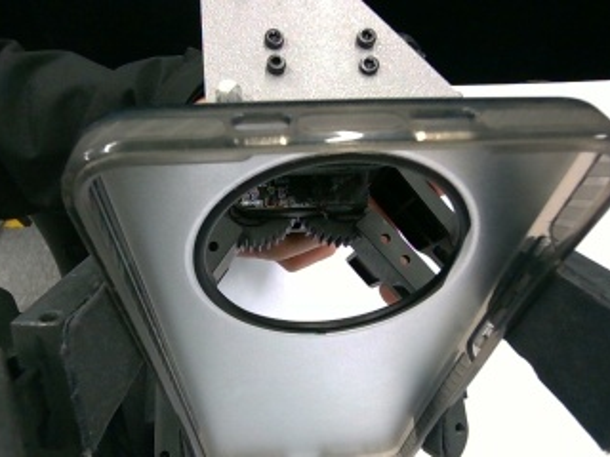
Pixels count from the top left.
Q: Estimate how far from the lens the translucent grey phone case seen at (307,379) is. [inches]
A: ~3.6 in
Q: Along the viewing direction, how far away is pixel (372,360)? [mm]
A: ~88 mm
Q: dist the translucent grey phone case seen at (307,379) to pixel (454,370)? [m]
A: ~0.033 m
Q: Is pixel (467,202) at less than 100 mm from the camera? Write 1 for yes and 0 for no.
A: 1
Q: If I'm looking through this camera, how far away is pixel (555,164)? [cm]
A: ~5.8 cm
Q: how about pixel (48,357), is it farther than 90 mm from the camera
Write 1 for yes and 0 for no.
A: 0
